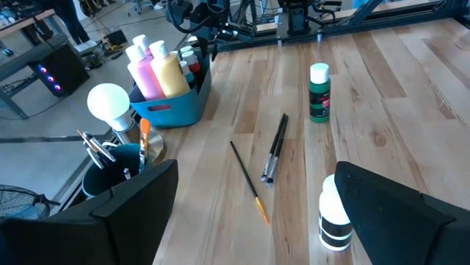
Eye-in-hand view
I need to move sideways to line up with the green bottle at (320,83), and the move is 11.8 centimeters right.
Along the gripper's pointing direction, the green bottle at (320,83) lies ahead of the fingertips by 27.2 centimeters.
